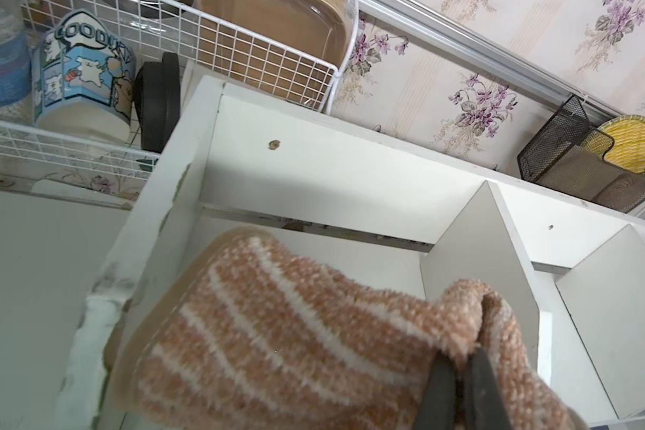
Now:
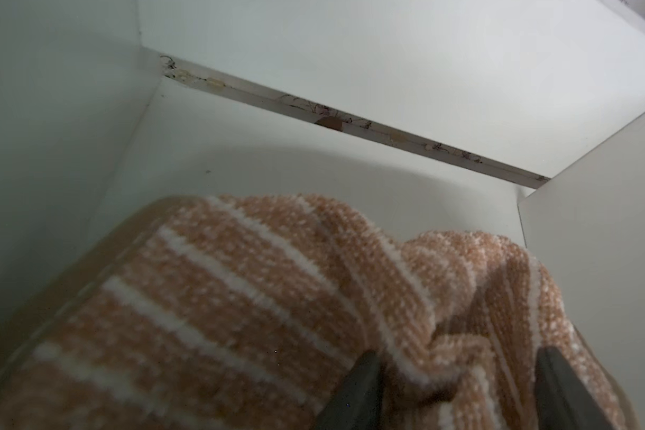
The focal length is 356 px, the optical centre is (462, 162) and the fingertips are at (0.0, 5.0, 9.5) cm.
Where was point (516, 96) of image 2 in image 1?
[395, 200]
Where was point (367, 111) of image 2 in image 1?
[320, 220]
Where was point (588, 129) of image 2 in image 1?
[441, 213]
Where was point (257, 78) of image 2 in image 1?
[253, 208]
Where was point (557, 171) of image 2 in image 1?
[436, 239]
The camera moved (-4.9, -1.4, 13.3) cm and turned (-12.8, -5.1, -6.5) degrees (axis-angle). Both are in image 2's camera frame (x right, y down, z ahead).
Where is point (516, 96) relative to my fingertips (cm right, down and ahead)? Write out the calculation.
In image 1: (395, 200)
Lens distortion: small
Corrected for the turn = (395, 200) rotated by (12.8, 5.1, 6.5) degrees = (428, 114)
Parallax in x = 428 - 516 = -88 px
Pixels from centre = 428 - 462 = -34 px
Depth = (focal length * move right - pixels from centre * move ahead) / parallax = (356 * (-4.9) - (-34) * 13.3) / (-88) = (-1744.4 - (-452.2)) / (-88) = -1292.2 / (-88) = 14.7 cm
Right of the camera = (x - centre x) * depth / focal length = (516 - 462) * 14.7 / 356 = 2.2 cm
Down from the camera = (y - centre y) * depth / focal length = (96 - 162) * 14.7 / 356 = -2.7 cm
From the fingertips = (right, down, depth) - fingertips = (2.2, -2.7, 14.7) - (0.0, 5.0, 9.5) = (2.2, -7.7, 5.2) cm
Between the fingers? no
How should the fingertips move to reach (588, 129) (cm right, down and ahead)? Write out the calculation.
In image 1: (441, 213)
Lens distortion: small
Corrected for the turn = (441, 213) rotated by (12.8, 5.1, 6.5) degrees = (472, 132)
Parallax in x = 472 - 588 = -116 px
Pixels from centre = 472 - 462 = 10 px
Depth = (focal length * move right - pixels from centre * move ahead) / parallax = (356 * (-4.9) - 10 * 13.3) / (-116) = (-1744.4 - 133) / (-116) = -1877.4 / (-116) = 16.2 cm
Right of the camera = (x - centre x) * depth / focal length = (588 - 462) * 16.2 / 356 = 5.7 cm
Down from the camera = (y - centre y) * depth / focal length = (129 - 162) * 16.2 / 356 = -1.5 cm
From the fingertips = (right, down, depth) - fingertips = (5.7, -1.5, 16.2) - (0.0, 5.0, 9.5) = (5.7, -6.5, 6.7) cm
Between the fingers? no
